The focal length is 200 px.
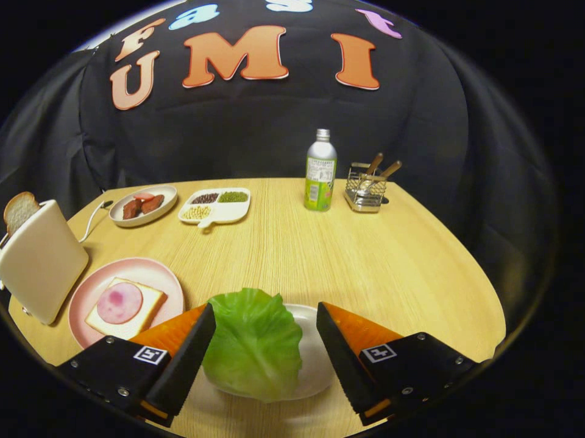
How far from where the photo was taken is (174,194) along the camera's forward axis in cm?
47.3

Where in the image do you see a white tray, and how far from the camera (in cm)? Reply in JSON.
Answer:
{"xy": [315, 359], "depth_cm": 16.1}

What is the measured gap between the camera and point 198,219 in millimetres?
384

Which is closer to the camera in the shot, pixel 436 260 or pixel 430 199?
pixel 436 260

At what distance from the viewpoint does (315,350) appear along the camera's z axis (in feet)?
0.562

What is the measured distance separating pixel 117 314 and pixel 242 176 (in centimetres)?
64.6

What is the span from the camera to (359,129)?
603mm

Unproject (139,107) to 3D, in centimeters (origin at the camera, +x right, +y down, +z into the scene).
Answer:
(-58.6, -53.7, 49.3)

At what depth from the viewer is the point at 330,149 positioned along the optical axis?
0.380m

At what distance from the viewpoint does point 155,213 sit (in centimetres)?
37.9

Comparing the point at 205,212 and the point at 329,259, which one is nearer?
the point at 329,259

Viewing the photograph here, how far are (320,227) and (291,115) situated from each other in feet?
1.463

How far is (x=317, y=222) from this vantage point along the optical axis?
42.3 centimetres

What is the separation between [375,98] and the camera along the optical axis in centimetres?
52.5

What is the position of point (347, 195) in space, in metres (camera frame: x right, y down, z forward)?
(0.141, -0.069, 0.497)

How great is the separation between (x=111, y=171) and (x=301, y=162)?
945 mm

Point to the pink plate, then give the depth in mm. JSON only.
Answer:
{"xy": [134, 275], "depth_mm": 227}

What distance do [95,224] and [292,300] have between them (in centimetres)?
55.8

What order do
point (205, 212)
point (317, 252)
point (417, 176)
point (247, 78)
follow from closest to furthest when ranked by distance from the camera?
point (317, 252) → point (205, 212) → point (247, 78) → point (417, 176)

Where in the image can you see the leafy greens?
(254,344)
